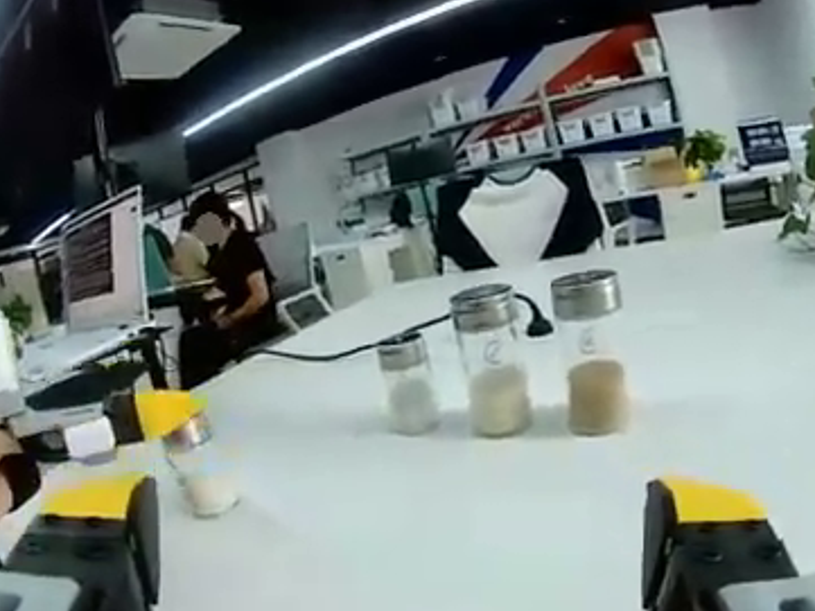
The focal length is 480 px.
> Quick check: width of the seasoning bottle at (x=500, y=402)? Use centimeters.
I'd say 4.6 cm.
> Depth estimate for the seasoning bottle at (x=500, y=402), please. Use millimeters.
I'd say 374 mm.
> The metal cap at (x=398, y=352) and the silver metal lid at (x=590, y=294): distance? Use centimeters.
17.5 cm or so.
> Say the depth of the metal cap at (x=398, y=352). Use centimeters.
Somewhere near 41.4 cm.
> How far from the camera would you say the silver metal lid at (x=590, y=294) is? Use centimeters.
32.2 cm.
